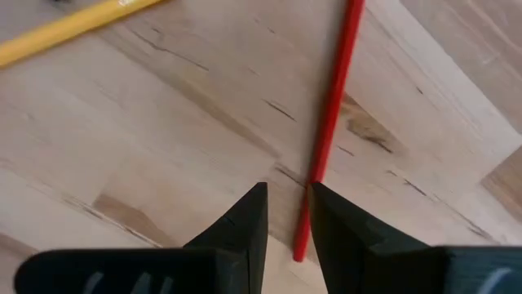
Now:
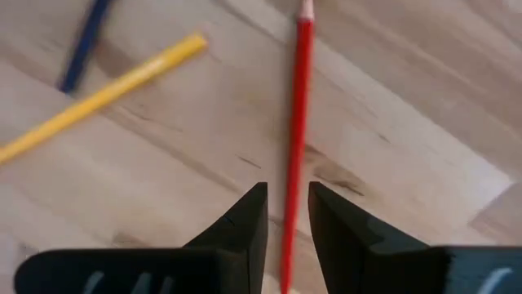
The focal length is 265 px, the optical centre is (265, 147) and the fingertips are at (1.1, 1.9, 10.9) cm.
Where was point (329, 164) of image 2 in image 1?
[364, 117]
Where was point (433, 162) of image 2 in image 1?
[461, 120]
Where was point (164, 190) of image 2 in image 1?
[173, 144]
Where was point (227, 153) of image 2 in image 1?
[257, 98]
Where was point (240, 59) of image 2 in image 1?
out of view
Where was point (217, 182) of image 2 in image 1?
[241, 134]
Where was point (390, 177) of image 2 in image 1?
[419, 133]
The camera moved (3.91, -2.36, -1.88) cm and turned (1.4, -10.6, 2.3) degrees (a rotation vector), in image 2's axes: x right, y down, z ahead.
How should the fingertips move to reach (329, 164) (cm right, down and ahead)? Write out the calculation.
Same point in image 1: (364, 117)
Lens distortion: small
Without the rotation = (364, 117) rotated by (-1.4, 10.6, -2.3) degrees = (423, 116)
Parallax in x = 423 - 329 = 94 px
Pixels from centre = 423 - 265 = 158 px
Depth = (focal length × move right - pixels from centre × move ahead) / parallax = (265 × 3.91 - 158 × (-1.88)) / 94 = (1036.15 - (-297.04)) / 94 = 1333.19 / 94 = 14.2 cm
Right of the camera = (x - centre x) × depth / focal length = (329 - 265) × 14.2 / 265 = 3.4 cm
Down from the camera = (y - centre y) × depth / focal length = (164 - 147) × 14.2 / 265 = 0.9 cm
From the fingertips = (right, down, depth) - fingertips = (3.4, 0.9, 14.2) - (1.1, 1.9, 10.9) = (2.3, -1.0, 3.3) cm
Would the fingertips close on that exact spot? no
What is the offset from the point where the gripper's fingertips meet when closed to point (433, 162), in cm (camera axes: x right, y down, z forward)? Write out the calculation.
Same point in image 1: (461, 120)
Lens distortion: small
Without the rotation = (461, 120) rotated by (-1.4, 10.6, -2.3) degrees = (548, 112)
Parallax in x = 548 - 433 = 115 px
Pixels from centre = 548 - 265 = 283 px
Depth = (focal length × move right - pixels from centre × move ahead) / parallax = (265 × 3.91 - 283 × (-1.88)) / 115 = (1036.15 - (-532.04)) / 115 = 1568.19 / 115 = 13.6 cm
Right of the camera = (x - centre x) × depth / focal length = (433 - 265) × 13.6 / 265 = 8.6 cm
Down from the camera = (y - centre y) × depth / focal length = (162 - 147) × 13.6 / 265 = 0.8 cm
From the fingertips = (right, down, depth) - fingertips = (8.6, 0.8, 13.6) - (1.1, 1.9, 10.9) = (7.5, -1.1, 2.7) cm
Would the fingertips close on that exact spot? no
